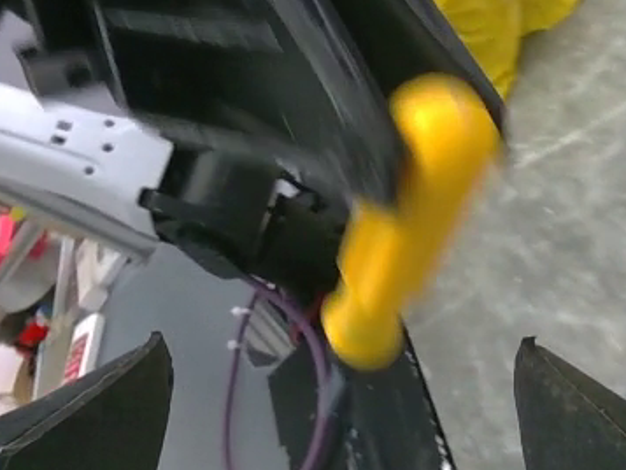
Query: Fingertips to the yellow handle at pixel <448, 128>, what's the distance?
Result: 2.3 inches
